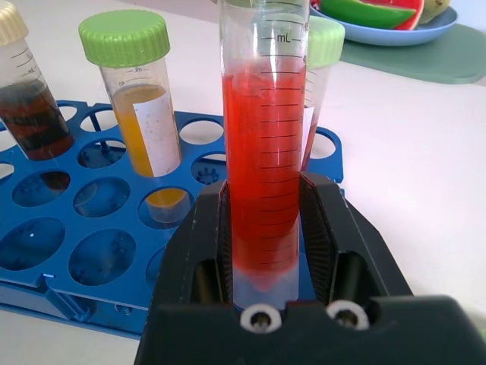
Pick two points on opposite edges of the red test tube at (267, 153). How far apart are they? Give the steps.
Physical span ≈ 2.5 cm
Edge pixels: (226, 153), (300, 154)
Span in pixels = √((300 − 226)² + (154 − 153)²) = 74 px
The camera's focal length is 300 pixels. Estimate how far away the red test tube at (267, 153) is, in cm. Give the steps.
Depth = focal length × physical span ÷ span in pixels = 300 × 2.5 ÷ 74 = 10.1 cm
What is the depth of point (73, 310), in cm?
14.2
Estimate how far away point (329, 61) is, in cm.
12.8
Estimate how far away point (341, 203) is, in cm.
8.5
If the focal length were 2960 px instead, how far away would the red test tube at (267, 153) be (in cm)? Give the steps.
Depth = focal length × physical span ÷ span in pixels = 2960 × 2.5 ÷ 74 = 100.0 cm
